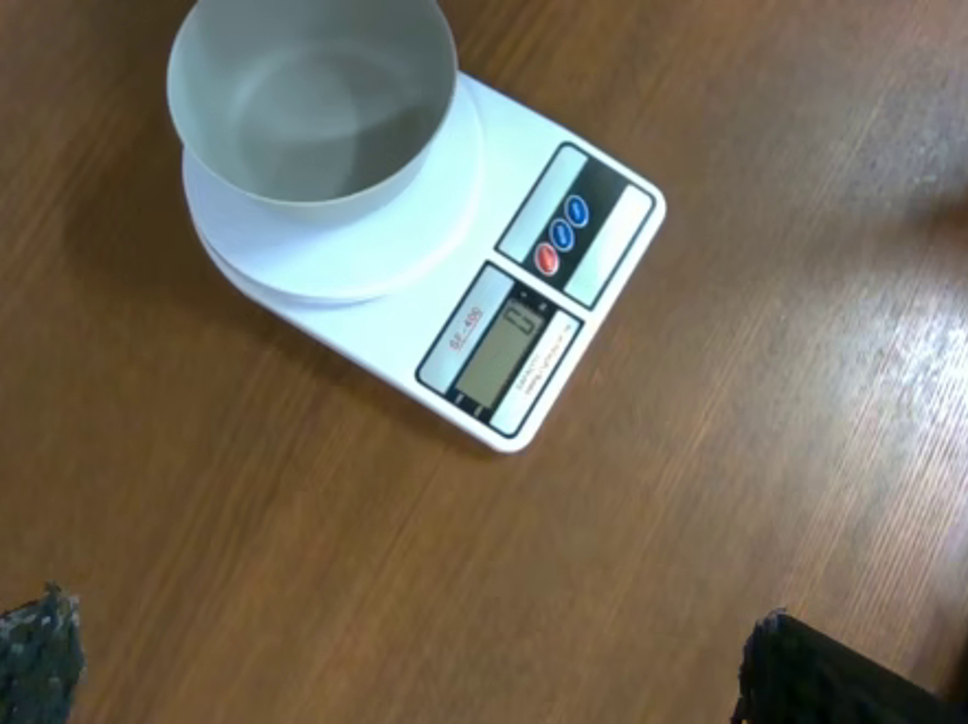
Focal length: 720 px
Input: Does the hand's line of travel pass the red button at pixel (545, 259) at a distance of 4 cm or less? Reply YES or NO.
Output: NO
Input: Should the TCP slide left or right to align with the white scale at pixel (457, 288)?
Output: right
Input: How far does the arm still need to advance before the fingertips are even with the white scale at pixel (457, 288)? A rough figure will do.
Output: 10 in
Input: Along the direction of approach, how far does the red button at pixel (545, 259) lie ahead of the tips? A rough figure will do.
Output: 10 in
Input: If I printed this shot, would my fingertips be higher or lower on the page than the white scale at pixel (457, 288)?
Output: lower
